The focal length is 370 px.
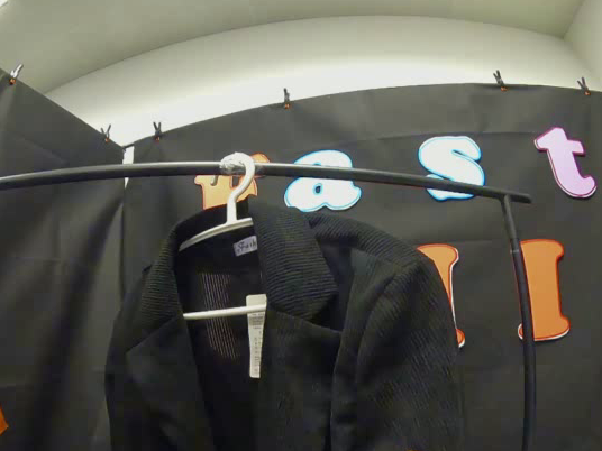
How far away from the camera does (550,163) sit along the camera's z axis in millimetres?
871

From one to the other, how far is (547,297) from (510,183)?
1.225ft

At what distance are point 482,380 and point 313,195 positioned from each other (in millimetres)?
768

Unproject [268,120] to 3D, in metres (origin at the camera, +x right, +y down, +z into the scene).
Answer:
(-0.115, -0.441, 1.265)

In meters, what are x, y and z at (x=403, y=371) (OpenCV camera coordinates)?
(0.072, 0.112, 0.221)

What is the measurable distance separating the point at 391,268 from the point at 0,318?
1.028m

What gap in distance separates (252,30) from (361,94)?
1.342m

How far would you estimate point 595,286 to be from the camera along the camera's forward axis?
723mm

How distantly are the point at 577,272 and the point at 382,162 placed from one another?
668 mm

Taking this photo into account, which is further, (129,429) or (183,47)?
(183,47)

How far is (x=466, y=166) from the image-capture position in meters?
0.957

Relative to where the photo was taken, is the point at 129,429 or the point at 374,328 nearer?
the point at 374,328

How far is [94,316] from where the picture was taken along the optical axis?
3.341 ft

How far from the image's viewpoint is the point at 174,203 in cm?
127.1

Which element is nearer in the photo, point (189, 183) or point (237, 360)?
point (237, 360)

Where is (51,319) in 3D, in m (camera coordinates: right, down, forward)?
(-0.761, 0.278, 0.860)

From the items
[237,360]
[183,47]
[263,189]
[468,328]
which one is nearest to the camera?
[237,360]

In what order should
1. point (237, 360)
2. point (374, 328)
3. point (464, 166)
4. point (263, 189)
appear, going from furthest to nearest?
point (263, 189) → point (464, 166) → point (237, 360) → point (374, 328)

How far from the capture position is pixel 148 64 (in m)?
2.078

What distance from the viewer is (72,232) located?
1.037m

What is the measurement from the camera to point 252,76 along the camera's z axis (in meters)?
1.806

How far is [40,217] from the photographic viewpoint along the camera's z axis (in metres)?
0.932

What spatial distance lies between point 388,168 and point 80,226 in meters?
1.025
